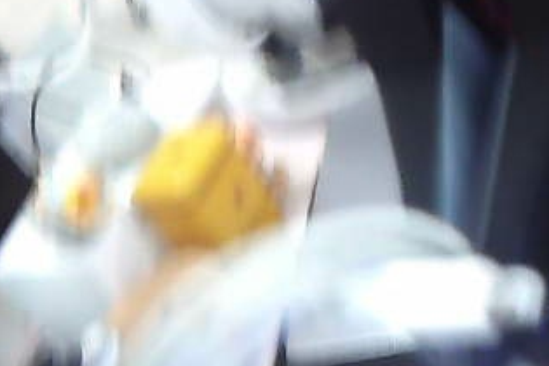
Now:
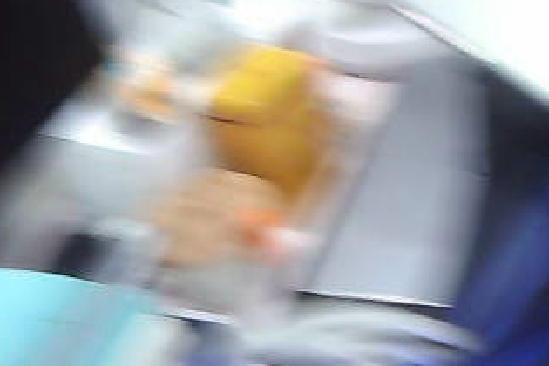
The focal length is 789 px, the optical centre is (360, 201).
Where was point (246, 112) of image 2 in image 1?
[177, 195]
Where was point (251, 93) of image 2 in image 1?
[179, 174]
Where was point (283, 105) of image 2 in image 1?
[216, 179]
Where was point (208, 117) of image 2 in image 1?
[144, 211]
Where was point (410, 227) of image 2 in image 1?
hidden
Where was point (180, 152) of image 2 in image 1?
[124, 253]
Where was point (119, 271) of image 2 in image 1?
out of view
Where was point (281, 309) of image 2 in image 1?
out of view
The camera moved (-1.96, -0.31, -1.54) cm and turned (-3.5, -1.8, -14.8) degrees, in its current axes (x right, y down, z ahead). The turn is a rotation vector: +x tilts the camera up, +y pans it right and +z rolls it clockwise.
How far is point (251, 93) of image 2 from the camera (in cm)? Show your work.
Match in image 1: (179, 174)
Lens distortion: small
Without the rotation = (179, 174) rotated by (3.5, 1.8, 14.8) degrees = (223, 84)
Shift in x = 223 - 251 = -28 px
Pixels from centre = 223 - 360 = -137 px
Depth = (focal length * move right - pixels from centre * move ahead) / shift = (789 * (-1.96) - (-137) * (-1.54)) / (-28) = (-1546.44 - 210.98) / (-28) = -1757.42 / (-28) = 62.8 cm
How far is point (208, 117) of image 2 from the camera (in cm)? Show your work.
Match in image 1: (144, 211)
Lens distortion: small
Without the rotation = (144, 211) rotated by (3.5, 1.8, 14.8) degrees = (180, 111)
Shift in x = 180 - 208 = -28 px
Pixels from centre = 180 - 360 = -180 px
Depth = (focal length * move right - pixels from centre * move ahead) / shift = (789 * (-1.96) - (-180) * (-1.54)) / (-28) = (-1546.44 - 277.2) / (-28) = -1823.64 / (-28) = 65.1 cm
